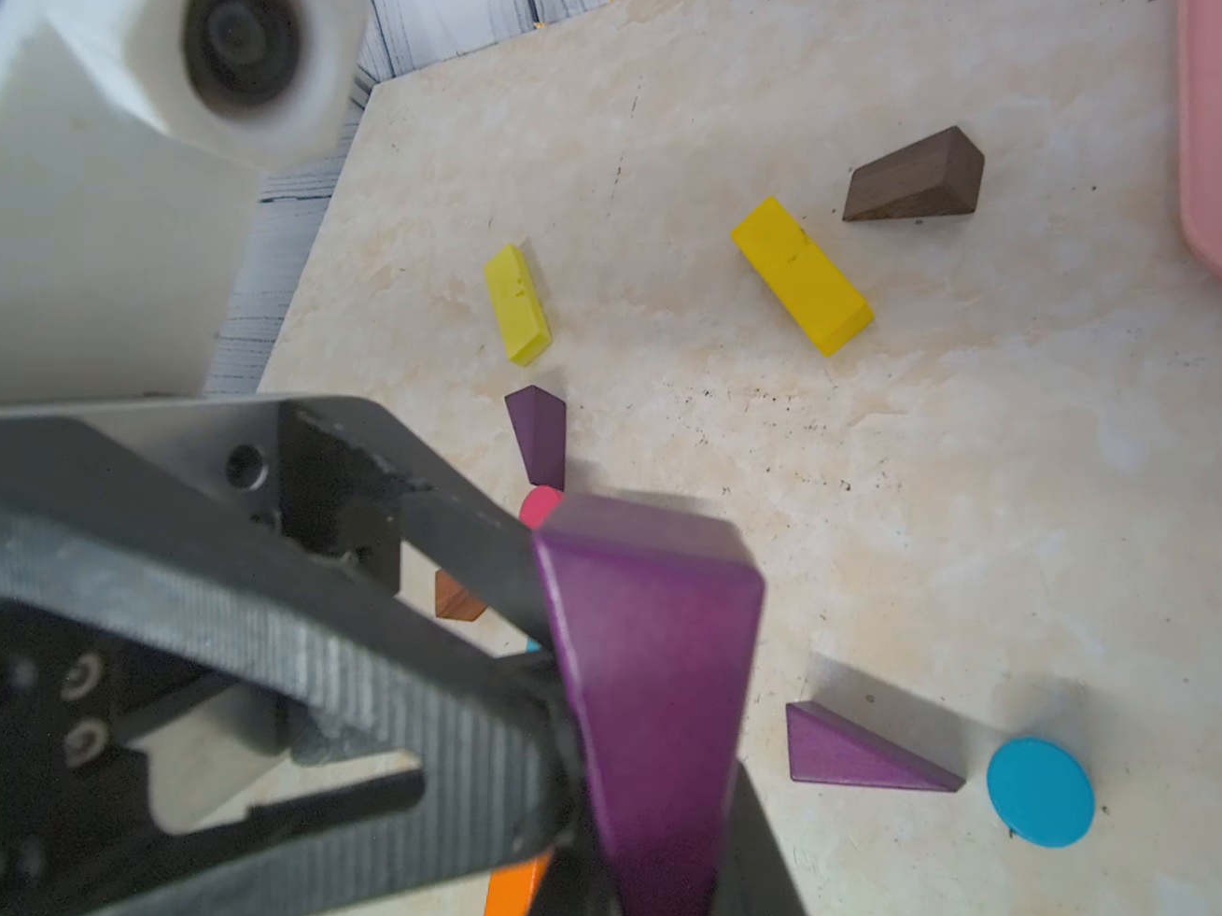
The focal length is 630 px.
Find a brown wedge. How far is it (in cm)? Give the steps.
Position in the image: (916, 177)
Opposite edges: (851, 177), (983, 169)
Span in the image = √((983 - 851)² + (177 - 169)²) = 132 px
Actual span ≈ 6.1 cm
Depth = focal length · actual span / span in the image = 630 · 6.1 / 132 = 29.1 cm
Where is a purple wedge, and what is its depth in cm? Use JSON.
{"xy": [538, 420], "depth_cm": 36.4}
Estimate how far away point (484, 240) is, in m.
0.492
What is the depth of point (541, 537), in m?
0.062
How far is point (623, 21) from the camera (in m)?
0.481
